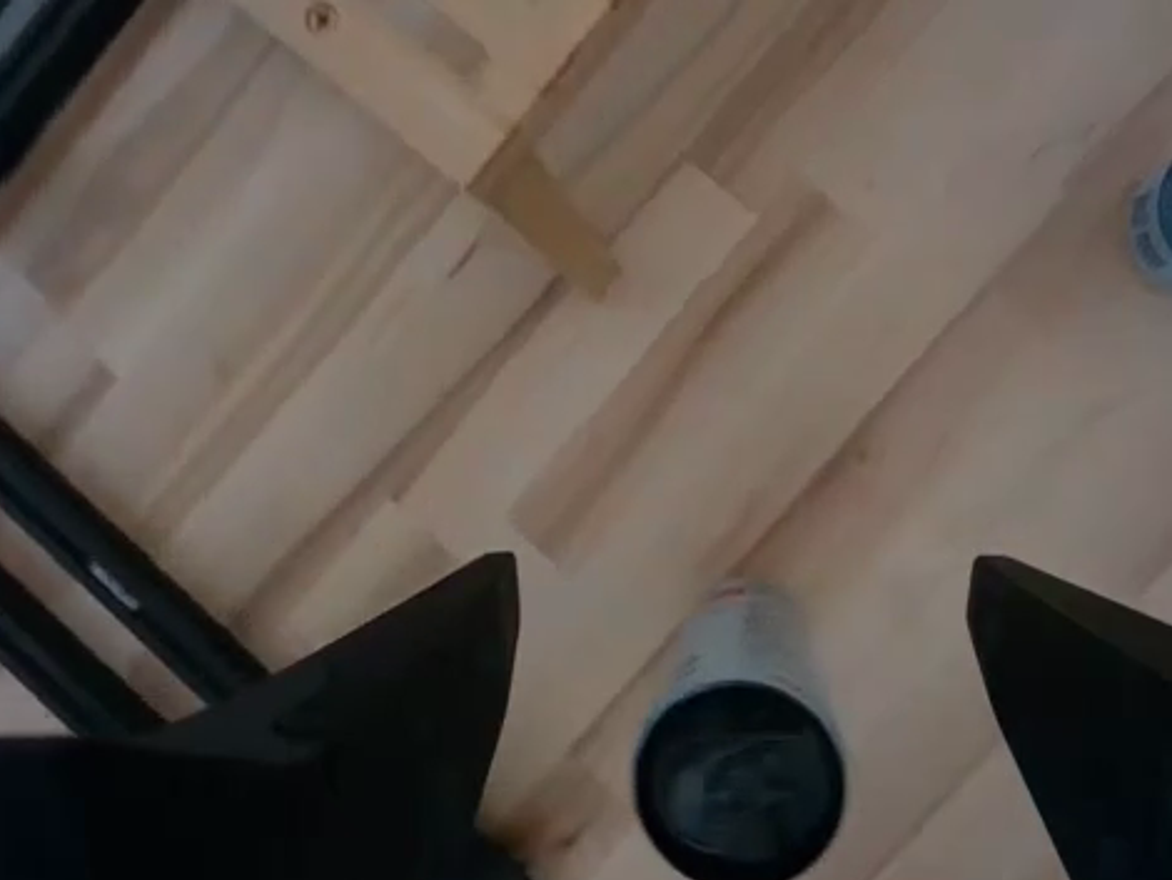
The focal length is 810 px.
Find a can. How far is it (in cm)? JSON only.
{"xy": [741, 756], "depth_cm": 20.6}
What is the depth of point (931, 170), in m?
0.352
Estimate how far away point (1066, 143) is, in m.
0.347
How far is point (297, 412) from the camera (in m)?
0.373
